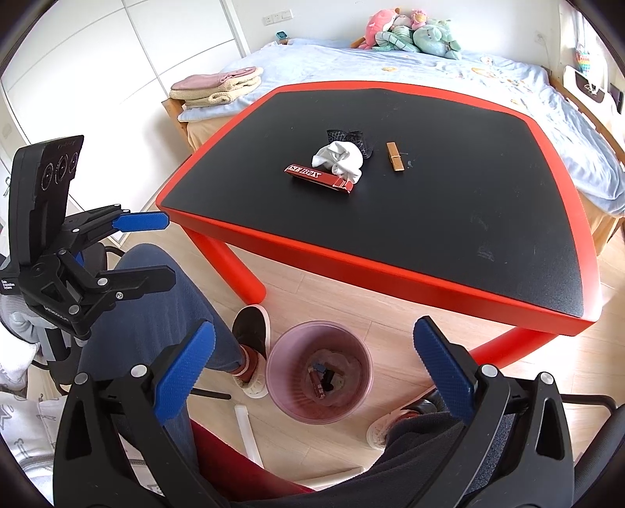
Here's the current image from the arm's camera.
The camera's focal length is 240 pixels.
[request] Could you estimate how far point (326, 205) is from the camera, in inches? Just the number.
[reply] 10.8
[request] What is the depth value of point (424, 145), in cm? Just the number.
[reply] 30.6
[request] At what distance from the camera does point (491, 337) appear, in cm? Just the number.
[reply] 52.3
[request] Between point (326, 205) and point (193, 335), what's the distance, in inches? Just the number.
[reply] 8.5
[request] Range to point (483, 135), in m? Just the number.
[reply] 0.300
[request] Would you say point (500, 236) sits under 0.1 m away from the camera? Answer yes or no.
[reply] No.
